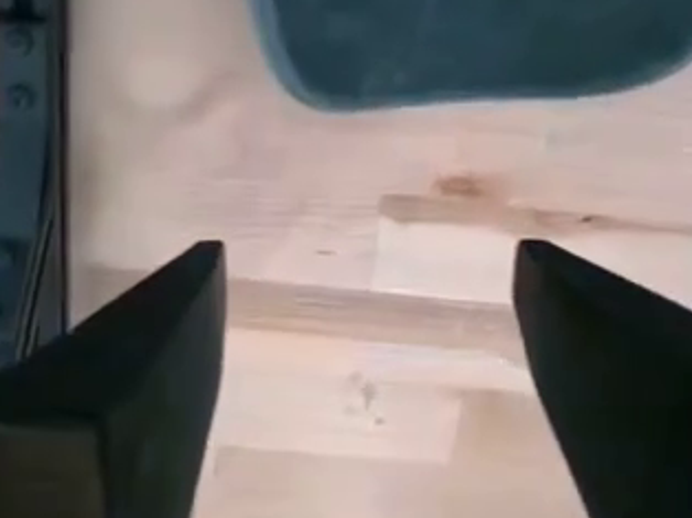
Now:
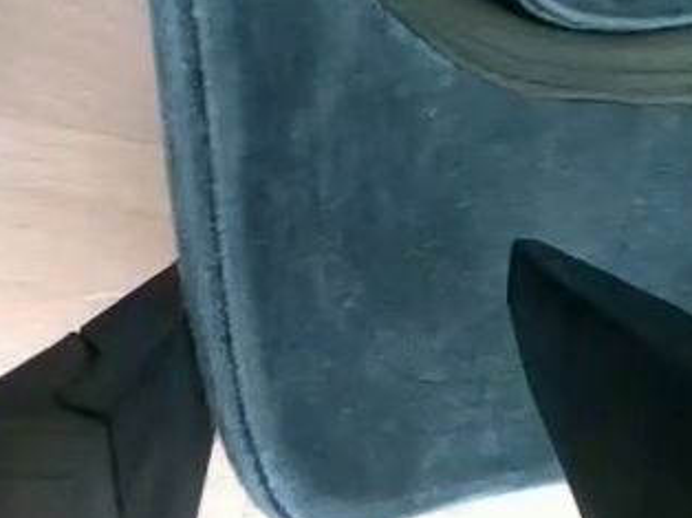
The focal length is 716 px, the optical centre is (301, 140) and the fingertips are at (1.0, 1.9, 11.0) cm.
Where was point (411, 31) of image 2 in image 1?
out of view
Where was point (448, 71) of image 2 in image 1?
out of view
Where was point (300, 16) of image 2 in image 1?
out of view
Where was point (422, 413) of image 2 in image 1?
[359, 60]
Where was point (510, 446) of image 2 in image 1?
[410, 80]
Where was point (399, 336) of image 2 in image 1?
[351, 12]
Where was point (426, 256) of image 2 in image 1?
out of view
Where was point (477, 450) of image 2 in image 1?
[392, 82]
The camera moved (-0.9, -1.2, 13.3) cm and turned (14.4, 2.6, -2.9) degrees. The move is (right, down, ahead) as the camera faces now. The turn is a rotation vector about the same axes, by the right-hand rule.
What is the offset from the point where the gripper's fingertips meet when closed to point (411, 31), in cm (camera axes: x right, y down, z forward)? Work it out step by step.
Match in image 1: out of view, so can't triangulate
Depth by eye: about 10.7 cm
Right of the camera = (x - centre x) * depth / focal length = (411 - 301) * 10.7 / 716 = 1.6 cm
Down from the camera = (y - centre y) * depth / focal length = (31 - 140) * 10.7 / 716 = -1.6 cm
From the fingertips = (right, down, depth) - fingertips = (1.6, -1.6, 10.7) - (1.0, 1.9, 11.0) = (0.6, -3.5, -0.3) cm
Would the fingertips close on that exact spot? no
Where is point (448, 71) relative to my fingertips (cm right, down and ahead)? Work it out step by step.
Match in image 1: out of view, so can't triangulate
Depth by eye: about 11.0 cm
Right of the camera = (x - centre x) * depth / focal length = (448 - 301) * 11.0 / 716 = 2.3 cm
Down from the camera = (y - centre y) * depth / focal length = (71 - 140) * 11.0 / 716 = -1.1 cm
From the fingertips = (right, down, depth) - fingertips = (2.3, -1.1, 11.0) - (1.0, 1.9, 11.0) = (1.3, -3.0, 0.0) cm
Would the fingertips close on that exact spot? no
